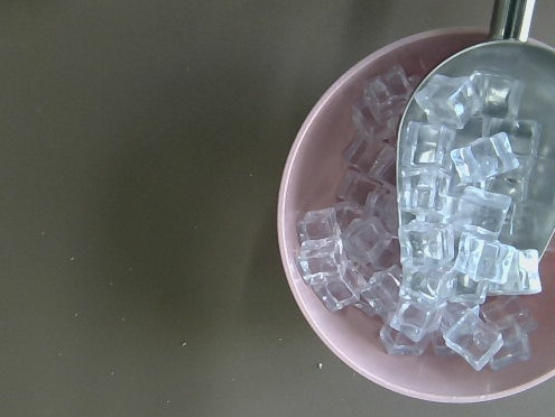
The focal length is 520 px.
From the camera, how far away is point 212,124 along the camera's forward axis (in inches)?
14.22

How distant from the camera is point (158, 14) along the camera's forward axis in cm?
35.8

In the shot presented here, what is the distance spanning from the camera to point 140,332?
364 millimetres

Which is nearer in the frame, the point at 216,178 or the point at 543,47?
the point at 543,47

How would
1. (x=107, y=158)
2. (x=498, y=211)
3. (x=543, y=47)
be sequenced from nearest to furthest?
(x=543, y=47)
(x=498, y=211)
(x=107, y=158)

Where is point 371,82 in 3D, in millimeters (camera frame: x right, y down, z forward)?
(54, -72, 296)

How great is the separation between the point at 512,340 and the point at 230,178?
0.21 meters

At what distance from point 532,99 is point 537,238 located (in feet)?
0.25

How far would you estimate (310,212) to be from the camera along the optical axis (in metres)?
0.33

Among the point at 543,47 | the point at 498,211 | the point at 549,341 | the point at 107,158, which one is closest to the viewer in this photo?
the point at 543,47

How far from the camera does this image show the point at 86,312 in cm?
36.2

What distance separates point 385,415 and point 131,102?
0.29 m

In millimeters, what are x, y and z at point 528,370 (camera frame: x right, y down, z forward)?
(141, 91, 285)

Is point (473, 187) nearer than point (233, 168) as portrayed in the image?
Yes

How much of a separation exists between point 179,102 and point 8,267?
0.537 feet

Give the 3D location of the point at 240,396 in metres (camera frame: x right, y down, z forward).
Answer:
(-0.027, 0.135, 0.368)

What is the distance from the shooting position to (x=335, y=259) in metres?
0.30

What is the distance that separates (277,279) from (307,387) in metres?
0.08

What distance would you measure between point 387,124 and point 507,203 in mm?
85

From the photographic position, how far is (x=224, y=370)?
0.37 metres

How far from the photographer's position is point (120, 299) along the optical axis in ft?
1.19

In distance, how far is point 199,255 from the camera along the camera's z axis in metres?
0.36

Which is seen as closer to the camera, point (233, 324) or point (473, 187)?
point (473, 187)
